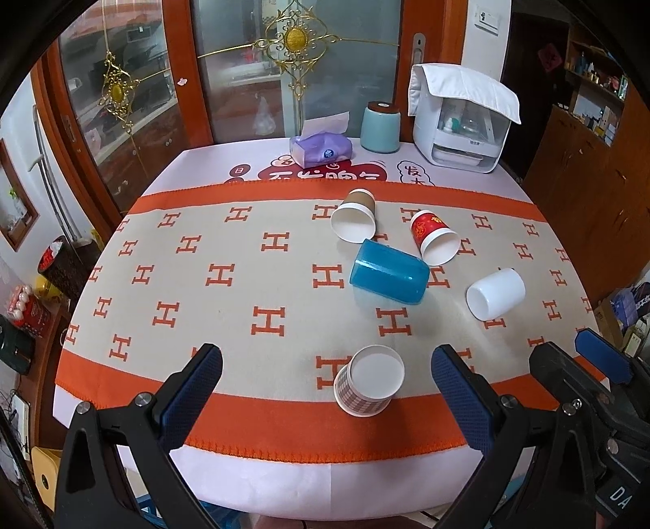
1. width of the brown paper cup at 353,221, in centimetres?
Just about 7.3 cm.
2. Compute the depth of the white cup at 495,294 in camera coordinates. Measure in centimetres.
I'd estimate 29.9 cm.
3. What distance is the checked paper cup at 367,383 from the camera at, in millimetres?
The depth is 209 mm.
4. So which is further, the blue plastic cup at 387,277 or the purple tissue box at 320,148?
Probably the purple tissue box.
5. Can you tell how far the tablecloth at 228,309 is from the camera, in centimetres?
34.7 cm from the camera.
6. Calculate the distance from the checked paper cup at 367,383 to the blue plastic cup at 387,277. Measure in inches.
My estimate is 6.1 in.
